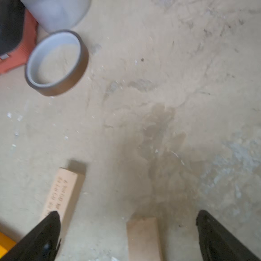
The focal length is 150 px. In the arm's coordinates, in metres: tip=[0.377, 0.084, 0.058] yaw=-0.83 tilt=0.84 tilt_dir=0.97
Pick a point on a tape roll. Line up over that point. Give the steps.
Tape roll: pixel (56, 62)
Going straight down, the gripper lands at: (139, 211)
Error right in the picture ≈ -0.115 m
Error up in the picture ≈ 0.182 m
Picture right, in the arm's axes = (cos(yaw), sin(yaw)) = (cos(-0.83), sin(-0.83)) = (0.675, -0.738)
Picture up, in the arm's axes = (-sin(yaw), cos(yaw)) = (0.738, 0.675)
Move = error right × picture right + error up × picture up = -0.115 × (0.675, -0.738) + 0.182 × (0.738, 0.675) = (0.057, 0.208) m
Goal = tip + move = (0.377, 0.084) + (0.057, 0.208) = (0.434, 0.292) m
Length of the move = √(0.057² + 0.208²) = 0.216 m
Lined up before the move (within 0.02 m)? 0.216 ≥ 0.02, so no
